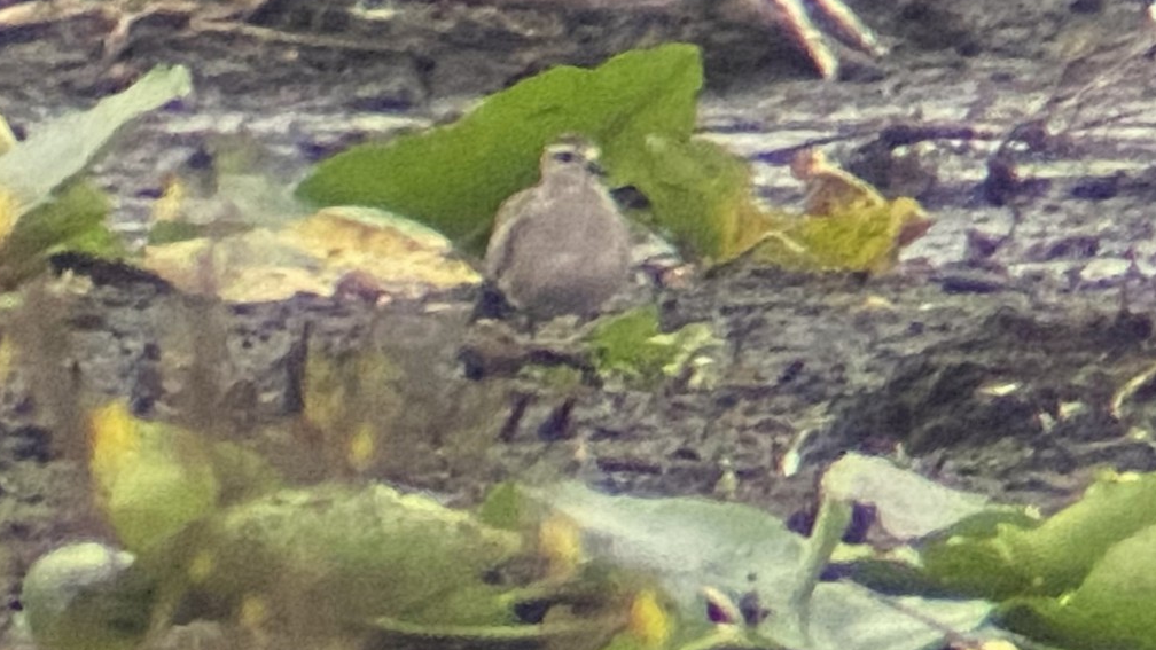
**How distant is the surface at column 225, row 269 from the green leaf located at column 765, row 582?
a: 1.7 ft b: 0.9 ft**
a

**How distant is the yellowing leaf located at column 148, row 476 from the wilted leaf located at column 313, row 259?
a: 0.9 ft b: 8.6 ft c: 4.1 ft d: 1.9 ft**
a

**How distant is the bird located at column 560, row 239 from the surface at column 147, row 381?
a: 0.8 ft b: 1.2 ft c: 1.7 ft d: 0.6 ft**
b

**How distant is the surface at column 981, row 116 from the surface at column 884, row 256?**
0.5 ft

